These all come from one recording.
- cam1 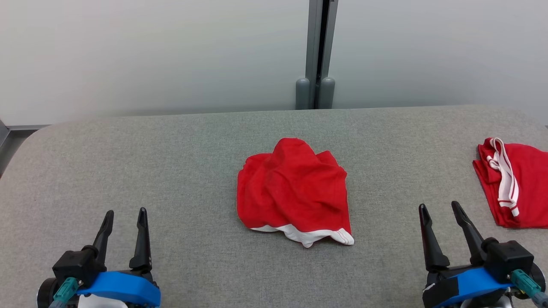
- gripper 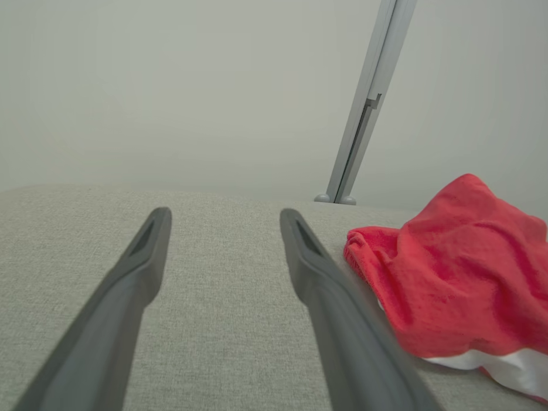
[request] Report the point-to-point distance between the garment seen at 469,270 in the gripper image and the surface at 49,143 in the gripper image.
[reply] Around 0.831 m, point to point.
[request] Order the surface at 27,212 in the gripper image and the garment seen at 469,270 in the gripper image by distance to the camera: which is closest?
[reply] The garment seen at 469,270 in the gripper image sits closer.
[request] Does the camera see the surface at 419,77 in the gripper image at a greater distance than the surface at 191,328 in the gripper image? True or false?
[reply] true
